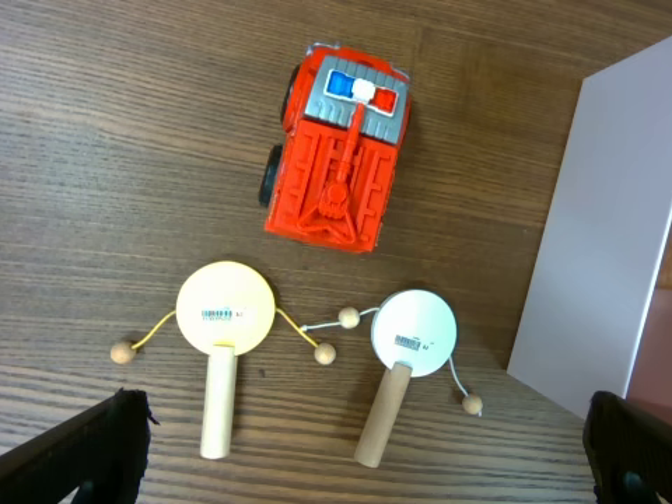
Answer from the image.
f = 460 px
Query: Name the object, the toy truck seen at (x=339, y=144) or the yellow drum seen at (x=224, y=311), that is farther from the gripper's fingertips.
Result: the yellow drum
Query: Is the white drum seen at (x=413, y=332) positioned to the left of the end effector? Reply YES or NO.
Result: NO
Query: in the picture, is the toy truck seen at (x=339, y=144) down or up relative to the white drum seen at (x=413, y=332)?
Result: up
